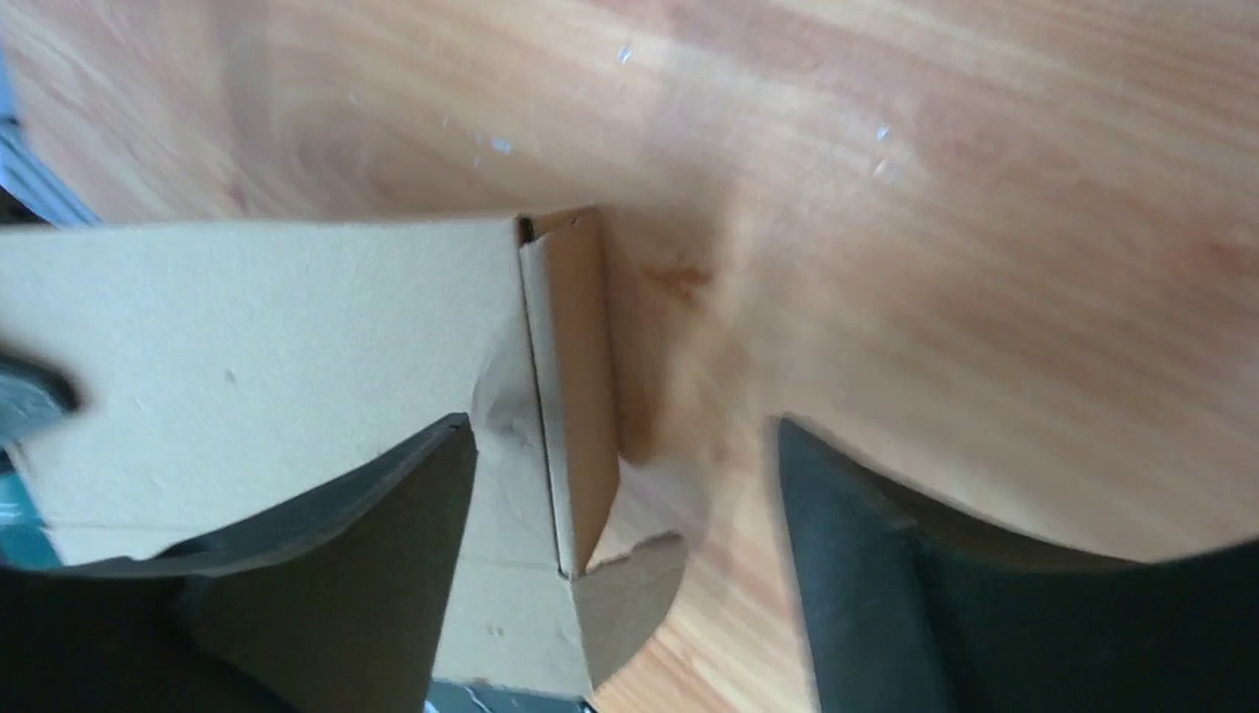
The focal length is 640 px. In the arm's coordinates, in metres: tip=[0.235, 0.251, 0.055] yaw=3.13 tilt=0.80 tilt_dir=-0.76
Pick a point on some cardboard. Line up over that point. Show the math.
Cardboard: pixel (265, 345)
Going straight down, the gripper lands at: (697, 371)
Error right in the image ~ -0.085 m
Error up in the image ~ 0.013 m
Image right, in the arm's axes = (cos(yaw), sin(yaw)) = (cos(3.13), sin(3.13)) = (-1.000, 0.012)
Image up, in the arm's axes = (-sin(yaw), cos(yaw)) = (-0.012, -1.000)
Move = error right * image right + error up * image up = -0.085 * (-1.000, 0.012) + 0.013 * (-0.012, -1.000) = (0.085, -0.014) m
Goal = tip + move = (0.235, 0.251) + (0.085, -0.014) = (0.320, 0.237) m
Length of the move = sqrt(0.085**2 + (-0.014)**2) = 0.086 m
Lined up already (within 0.02 m)? 0.086 >= 0.02, so no
